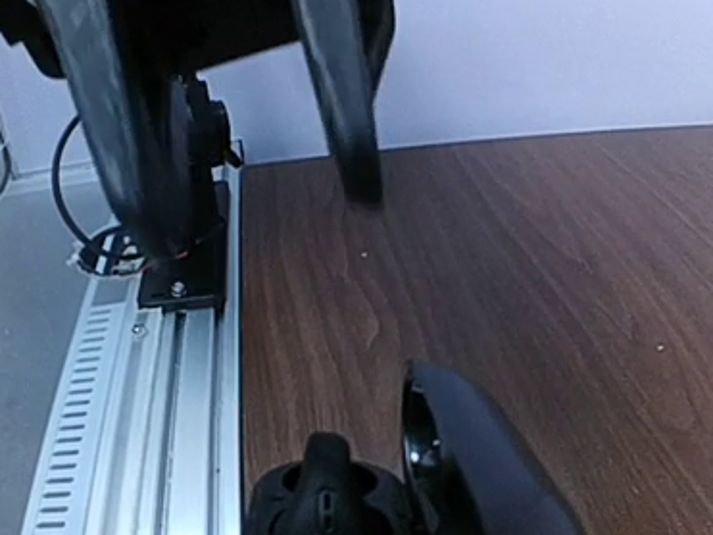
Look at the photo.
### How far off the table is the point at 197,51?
Its height is 25.6 cm.

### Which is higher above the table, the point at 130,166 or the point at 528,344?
It's the point at 130,166.

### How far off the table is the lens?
It's 29.2 cm up.

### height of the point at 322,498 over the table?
Its height is 22.4 cm.

